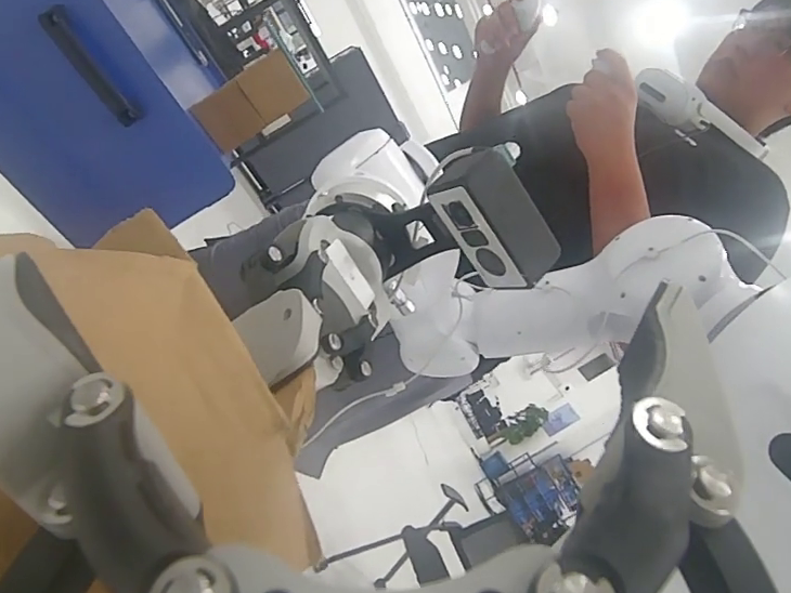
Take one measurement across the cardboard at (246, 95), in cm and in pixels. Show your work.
Actual span: about 8.5 cm
Endpoints: (234, 78), (268, 126)
Apparent span = sqrt((268 - 234)^2 + (126 - 78)^2) = 59 px
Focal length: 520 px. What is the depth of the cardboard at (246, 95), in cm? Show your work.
Depth = focal length * actual span / apparent span = 520 * 8.5 / 59 = 74.9 cm
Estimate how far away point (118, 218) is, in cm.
63.0
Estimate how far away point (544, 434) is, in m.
5.186
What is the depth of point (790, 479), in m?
0.303
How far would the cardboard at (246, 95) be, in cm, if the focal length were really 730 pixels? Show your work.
Depth = focal length * actual span / apparent span = 730 * 8.5 / 59 = 105.2 cm
